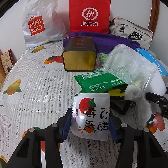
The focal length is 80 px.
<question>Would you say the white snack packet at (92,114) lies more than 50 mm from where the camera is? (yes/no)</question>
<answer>yes</answer>
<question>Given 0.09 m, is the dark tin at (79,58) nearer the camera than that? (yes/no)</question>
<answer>no</answer>
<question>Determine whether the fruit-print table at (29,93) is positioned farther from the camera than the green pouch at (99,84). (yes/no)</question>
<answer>yes</answer>
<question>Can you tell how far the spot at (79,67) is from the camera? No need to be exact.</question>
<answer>about 20 cm</answer>
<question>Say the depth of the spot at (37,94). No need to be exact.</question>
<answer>about 16 cm</answer>
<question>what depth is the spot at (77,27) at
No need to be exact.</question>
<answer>about 38 cm</answer>
